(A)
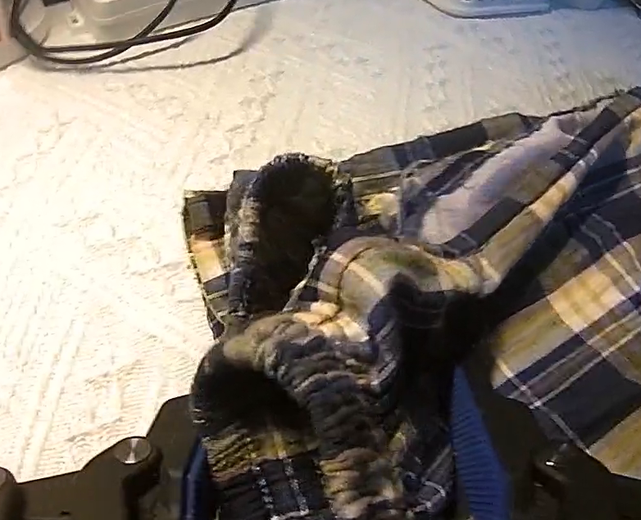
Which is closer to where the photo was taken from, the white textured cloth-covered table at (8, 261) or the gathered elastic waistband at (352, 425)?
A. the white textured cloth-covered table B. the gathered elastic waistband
B
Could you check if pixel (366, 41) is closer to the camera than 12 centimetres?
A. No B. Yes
A
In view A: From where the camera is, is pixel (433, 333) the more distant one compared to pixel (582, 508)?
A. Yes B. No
A
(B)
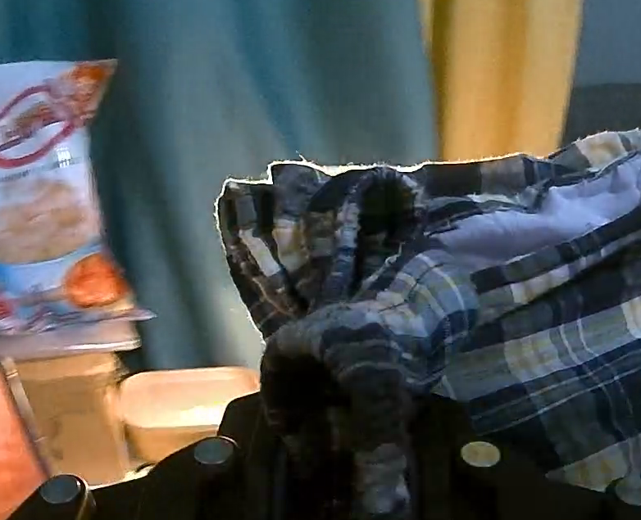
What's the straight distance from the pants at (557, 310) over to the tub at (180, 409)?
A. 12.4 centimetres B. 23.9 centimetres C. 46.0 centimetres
C
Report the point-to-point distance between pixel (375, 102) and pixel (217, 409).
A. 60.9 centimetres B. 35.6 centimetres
B
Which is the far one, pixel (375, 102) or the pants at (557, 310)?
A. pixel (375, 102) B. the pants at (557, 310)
A
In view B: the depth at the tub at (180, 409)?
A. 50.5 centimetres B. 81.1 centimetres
A
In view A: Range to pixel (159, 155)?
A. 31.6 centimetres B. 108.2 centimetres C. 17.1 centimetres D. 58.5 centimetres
C
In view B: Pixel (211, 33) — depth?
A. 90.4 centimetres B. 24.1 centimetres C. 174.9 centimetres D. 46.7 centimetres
D
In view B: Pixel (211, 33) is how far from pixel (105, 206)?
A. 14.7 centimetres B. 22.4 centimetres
B
